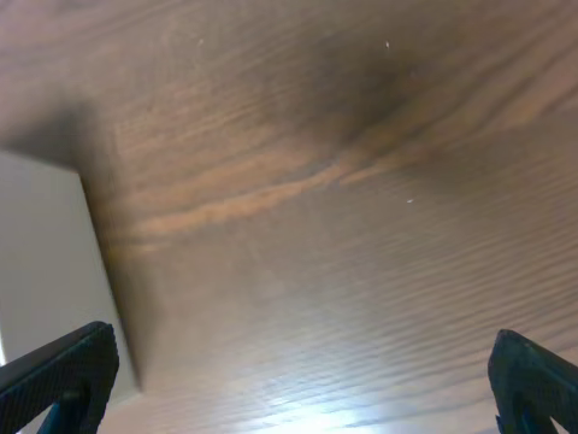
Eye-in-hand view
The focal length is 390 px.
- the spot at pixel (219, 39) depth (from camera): 31.6 cm
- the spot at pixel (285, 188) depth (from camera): 29.0 cm
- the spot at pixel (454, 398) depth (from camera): 24.9 cm
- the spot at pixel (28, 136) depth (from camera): 34.7 cm
